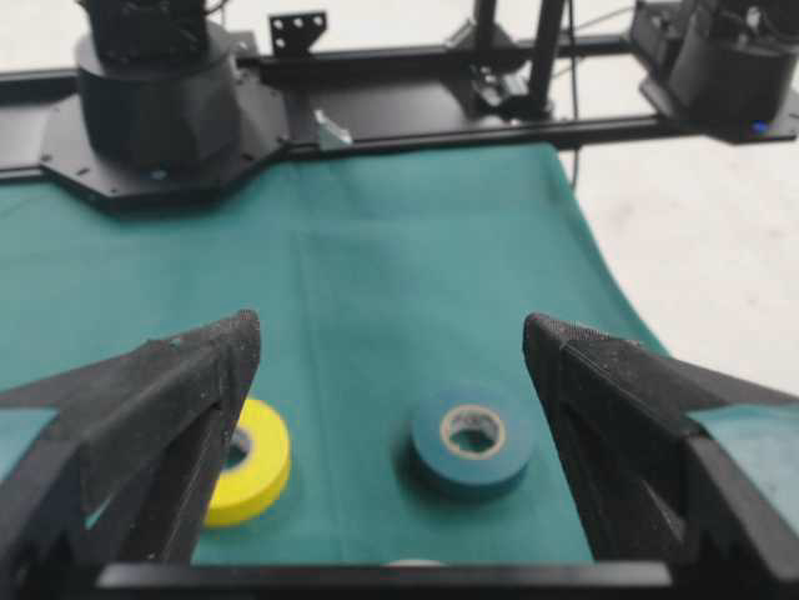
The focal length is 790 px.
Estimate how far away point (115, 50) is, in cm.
61.1
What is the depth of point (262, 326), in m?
0.551
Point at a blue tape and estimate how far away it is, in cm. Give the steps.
Pixel: (458, 471)
Endpoints: (412, 443), (532, 443)
Apparent size = 532 - 412 = 120 px
Actual size ≈ 7.0 cm
Distance from the camera = focal length × actual size / apparent size = 790 × 7.0 / 120 = 46.1 cm
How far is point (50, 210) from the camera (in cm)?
63.9
